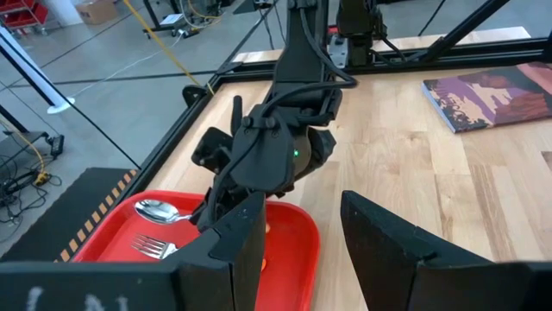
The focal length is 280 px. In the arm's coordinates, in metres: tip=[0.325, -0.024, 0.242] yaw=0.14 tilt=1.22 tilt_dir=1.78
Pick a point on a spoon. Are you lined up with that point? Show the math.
Spoon: pixel (156, 211)
Going straight down, the gripper lands: below the image
Error right in the image ≈ -0.255 m
Error up in the image ≈ 0.218 m
Image right, in the arm's axes = (cos(yaw), sin(yaw)) = (cos(0.14), sin(0.14)) = (0.990, 0.140)
Image up, in the arm's axes = (-sin(yaw), cos(yaw)) = (-0.140, 0.990)
Move = error right × image right + error up × image up = -0.255 × (0.990, 0.140) + 0.218 × (-0.140, 0.990) = (-0.283, 0.180) m
Target = tip + move = (0.325, -0.024) + (-0.283, 0.180) = (0.042, 0.156) m
Length of the move = √((-0.283)² + 0.180²) = 0.335 m
Lined up (within 0.02 m)? 0.335 ≥ 0.02, so no
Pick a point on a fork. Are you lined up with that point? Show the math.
Fork: pixel (156, 249)
Going straight down, the gripper lands: below the image
Error right in the image ≈ -0.249 m
Error up in the image ≈ 0.163 m
Image right, in the arm's axes = (cos(yaw), sin(yaw)) = (cos(0.14), sin(0.14)) = (0.990, 0.140)
Image up, in the arm's axes = (-sin(yaw), cos(yaw)) = (-0.140, 0.990)
Move = error right × image right + error up × image up = -0.249 × (0.990, 0.140) + 0.163 × (-0.140, 0.990) = (-0.269, 0.127) m
Target = tip + move = (0.325, -0.024) + (-0.269, 0.127) = (0.056, 0.103) m
Length of the move = √((-0.269)² + 0.127²) = 0.297 m
Lined up (within 0.02 m)? 0.297 ≥ 0.02, so no
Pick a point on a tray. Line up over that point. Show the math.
Tray: pixel (291, 244)
Going straight down, the gripper lands: below the image
Error right in the image ≈ -0.038 m
Error up in the image ≈ 0.144 m
Image right, in the arm's axes = (cos(yaw), sin(yaw)) = (cos(0.14), sin(0.14)) = (0.990, 0.140)
Image up, in the arm's axes = (-sin(yaw), cos(yaw)) = (-0.140, 0.990)
Move = error right × image right + error up × image up = -0.038 × (0.990, 0.140) + 0.144 × (-0.140, 0.990) = (-0.058, 0.137) m
Target = tip + move = (0.325, -0.024) + (-0.058, 0.137) = (0.267, 0.113) m
Length of the move = √((-0.058)² + 0.137²) = 0.149 m
Lined up already (within 0.02 m)? 0.149 ≥ 0.02, so no
